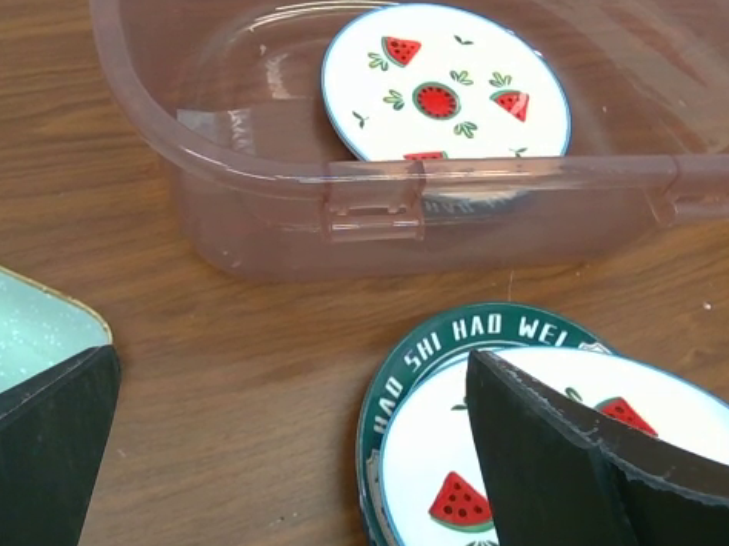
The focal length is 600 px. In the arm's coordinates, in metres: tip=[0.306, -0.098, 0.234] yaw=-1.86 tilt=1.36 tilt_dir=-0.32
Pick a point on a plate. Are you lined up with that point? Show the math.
Plate: pixel (434, 503)
Spot straight below the gripper: (255, 500)
Gap right in the picture ≈ 0.090 m
Gap up in the picture ≈ -0.008 m
Picture right, in the arm's axes = (cos(yaw), sin(yaw)) = (cos(-1.86), sin(-1.86)) = (-0.285, -0.958)
Picture up, in the arm's axes = (-sin(yaw), cos(yaw)) = (0.958, -0.285)
Move = gap right × picture right + gap up × picture up = 0.090 × (-0.285, -0.958) + (-0.008) × (0.958, -0.285) = (-0.033, -0.084) m
Goal = tip + move = (0.306, -0.098) + (-0.033, -0.084) = (0.273, -0.182) m
Length of the move = √((-0.033)² + (-0.084)²) = 0.090 m
Lined up (within 0.02 m)? 0.090 ≥ 0.02, so no
